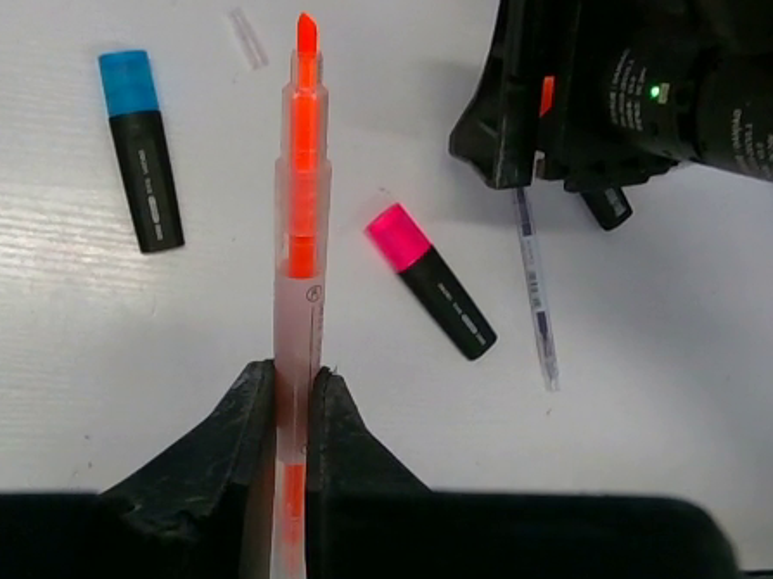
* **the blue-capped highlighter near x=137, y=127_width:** 26 mm
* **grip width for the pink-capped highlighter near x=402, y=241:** 27 mm
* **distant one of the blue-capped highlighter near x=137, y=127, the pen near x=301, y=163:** The blue-capped highlighter
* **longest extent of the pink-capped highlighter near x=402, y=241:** 105 mm
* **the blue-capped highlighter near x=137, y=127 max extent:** 104 mm
